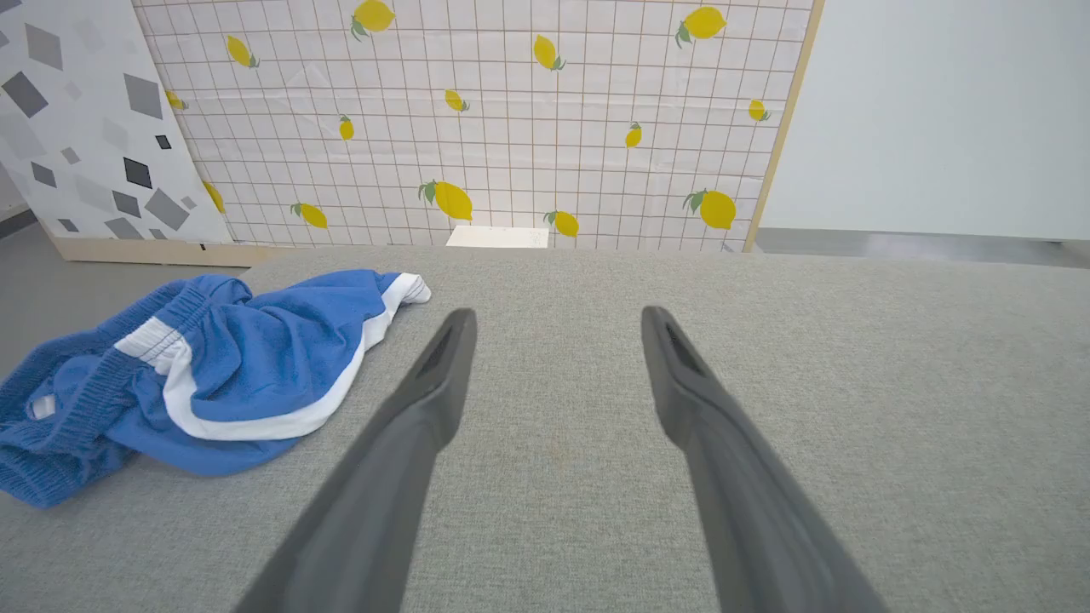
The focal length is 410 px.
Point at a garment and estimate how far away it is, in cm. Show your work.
Position in the image: (209, 375)
Endpoints: (195, 279), (230, 473)
Size in the image = √((230 - 195)² + (473 - 279)²) = 197 px
Actual size ≈ 10.9 cm
Distance = focal length · actual size / size in the image = 410 · 10.9 / 197 = 22.7 cm
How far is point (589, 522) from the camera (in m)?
0.202
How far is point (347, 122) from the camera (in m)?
0.840
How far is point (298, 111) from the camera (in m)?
0.833
